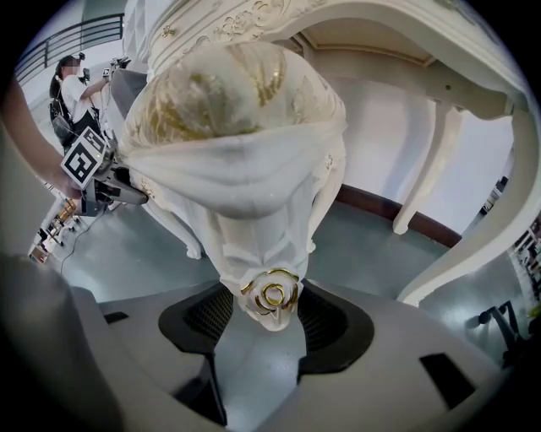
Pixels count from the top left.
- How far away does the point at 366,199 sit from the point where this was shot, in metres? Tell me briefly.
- Close to 0.510 metres.
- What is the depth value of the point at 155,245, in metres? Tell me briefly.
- Approximately 0.472 metres.
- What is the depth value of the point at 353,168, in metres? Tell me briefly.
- Depth: 0.478 metres.
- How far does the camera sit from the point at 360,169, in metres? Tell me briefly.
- Roughly 0.463 metres.
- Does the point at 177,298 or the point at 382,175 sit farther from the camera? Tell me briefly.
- Farther: the point at 382,175
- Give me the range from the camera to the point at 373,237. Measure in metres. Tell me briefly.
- The depth is 0.430 metres.
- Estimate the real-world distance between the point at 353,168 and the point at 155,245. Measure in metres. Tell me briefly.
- It comes to 0.971 metres.
